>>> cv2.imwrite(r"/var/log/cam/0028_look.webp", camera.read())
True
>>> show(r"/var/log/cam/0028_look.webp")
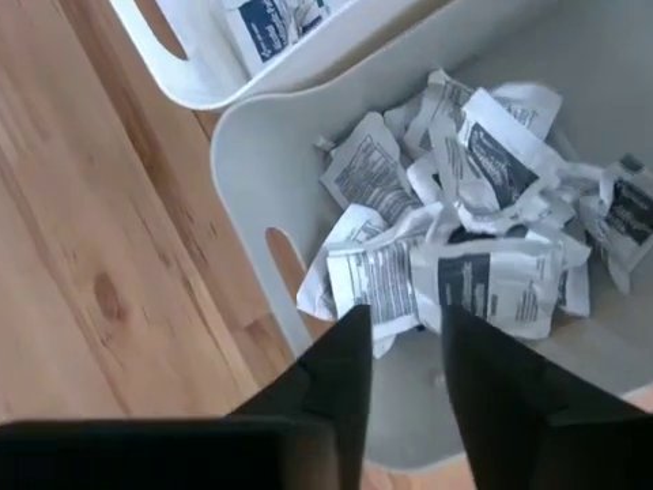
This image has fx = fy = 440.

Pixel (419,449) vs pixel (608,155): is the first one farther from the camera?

no

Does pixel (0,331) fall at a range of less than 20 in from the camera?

yes

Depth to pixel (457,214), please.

Its depth is about 6.8 in.

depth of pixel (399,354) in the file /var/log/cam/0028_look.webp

7.8 in.

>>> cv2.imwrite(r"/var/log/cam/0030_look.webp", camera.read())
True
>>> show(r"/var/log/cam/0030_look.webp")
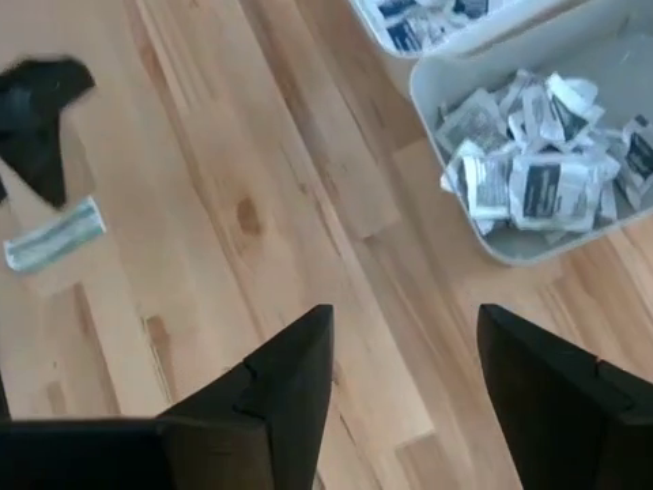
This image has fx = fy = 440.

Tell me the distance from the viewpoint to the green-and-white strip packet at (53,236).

Estimated at 15.9 in.

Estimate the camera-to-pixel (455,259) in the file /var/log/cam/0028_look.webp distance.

Roughly 6.8 in from the viewpoint.

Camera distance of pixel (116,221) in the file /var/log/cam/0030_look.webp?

About 15.4 in from the camera.

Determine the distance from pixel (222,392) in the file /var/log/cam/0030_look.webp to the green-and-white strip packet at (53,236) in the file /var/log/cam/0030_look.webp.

The distance is about 15.9 in.

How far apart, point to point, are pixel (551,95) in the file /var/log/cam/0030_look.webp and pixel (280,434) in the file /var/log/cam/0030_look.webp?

Looks like 11.1 in.

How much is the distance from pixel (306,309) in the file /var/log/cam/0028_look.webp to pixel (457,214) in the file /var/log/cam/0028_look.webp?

I'd say 2.8 in.

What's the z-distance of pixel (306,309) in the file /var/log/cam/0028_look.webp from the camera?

Roughly 6.9 in.

